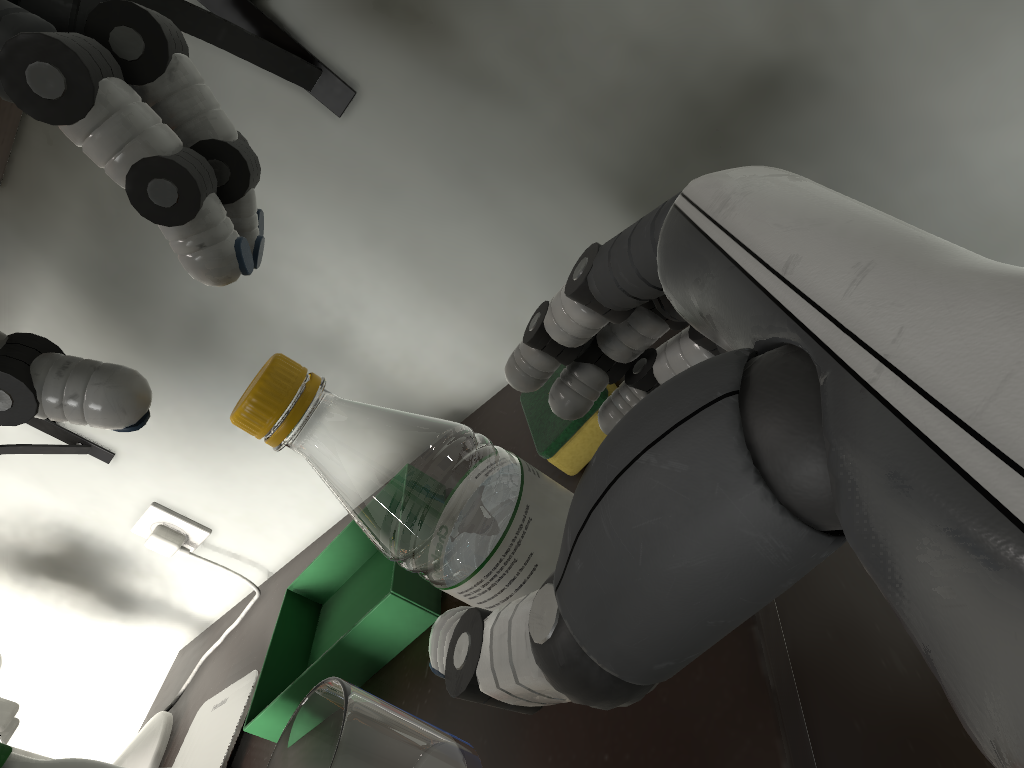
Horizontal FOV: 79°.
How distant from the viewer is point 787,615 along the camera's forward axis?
1.022 ft

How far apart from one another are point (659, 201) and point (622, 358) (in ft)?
0.892

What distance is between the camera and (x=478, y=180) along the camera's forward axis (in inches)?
19.27

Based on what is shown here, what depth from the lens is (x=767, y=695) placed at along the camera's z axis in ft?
0.793

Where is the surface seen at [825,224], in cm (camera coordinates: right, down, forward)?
(5.5, -2.8, 10.9)

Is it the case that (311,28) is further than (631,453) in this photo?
Yes

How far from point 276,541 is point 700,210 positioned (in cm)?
83.4

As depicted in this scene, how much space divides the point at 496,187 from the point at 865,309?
1.414ft

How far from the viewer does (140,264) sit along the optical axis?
0.571m

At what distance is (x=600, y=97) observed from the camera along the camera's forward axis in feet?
1.448

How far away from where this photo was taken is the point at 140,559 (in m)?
0.914

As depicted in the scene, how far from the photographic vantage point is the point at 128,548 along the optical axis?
897mm

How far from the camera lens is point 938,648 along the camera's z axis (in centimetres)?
7.7

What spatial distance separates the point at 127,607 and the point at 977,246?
4.009 feet

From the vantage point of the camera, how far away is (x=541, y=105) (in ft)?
1.471

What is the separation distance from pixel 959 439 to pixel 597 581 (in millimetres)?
65

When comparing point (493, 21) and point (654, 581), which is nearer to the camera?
point (654, 581)

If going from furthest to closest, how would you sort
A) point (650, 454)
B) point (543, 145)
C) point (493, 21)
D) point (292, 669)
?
point (292, 669)
point (543, 145)
point (493, 21)
point (650, 454)

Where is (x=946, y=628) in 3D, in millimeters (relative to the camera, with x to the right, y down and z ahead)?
(52, 29, 75)

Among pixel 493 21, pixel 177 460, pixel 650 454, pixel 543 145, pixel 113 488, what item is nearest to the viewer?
pixel 650 454

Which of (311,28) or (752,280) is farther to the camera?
(311,28)

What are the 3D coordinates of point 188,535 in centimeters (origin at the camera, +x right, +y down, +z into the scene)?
(-43.9, 20.6, 84.4)

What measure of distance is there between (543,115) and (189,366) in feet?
1.467
